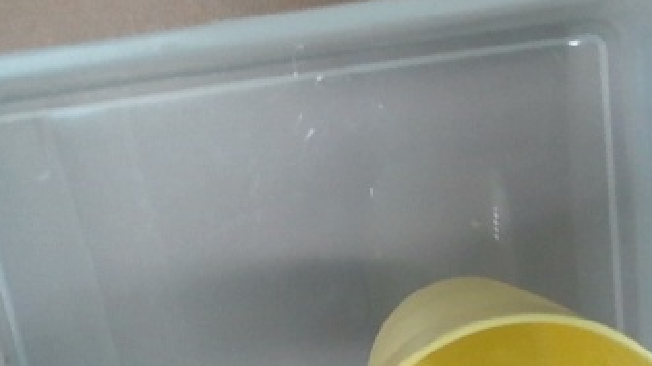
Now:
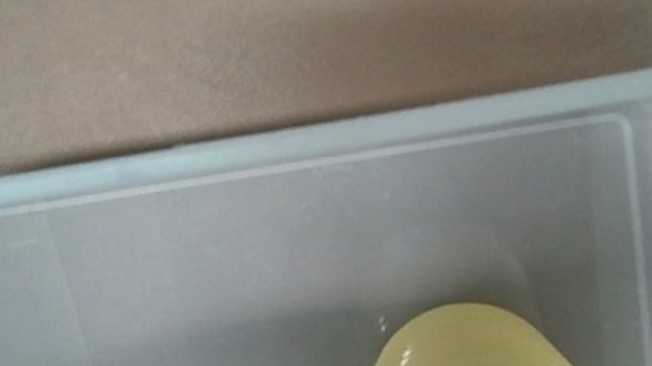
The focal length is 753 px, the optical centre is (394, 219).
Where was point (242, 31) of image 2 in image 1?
out of view
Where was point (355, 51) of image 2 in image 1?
out of view
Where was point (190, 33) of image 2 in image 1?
out of view
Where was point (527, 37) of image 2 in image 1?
out of view
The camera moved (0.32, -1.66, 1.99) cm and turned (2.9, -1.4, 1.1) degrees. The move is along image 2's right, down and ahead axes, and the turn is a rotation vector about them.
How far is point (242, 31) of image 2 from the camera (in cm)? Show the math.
In image 1: out of view, so can't triangulate
Depth ≈ 21.5 cm
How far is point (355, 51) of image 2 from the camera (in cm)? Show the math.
In image 1: out of view, so can't triangulate
Depth ≈ 21.6 cm
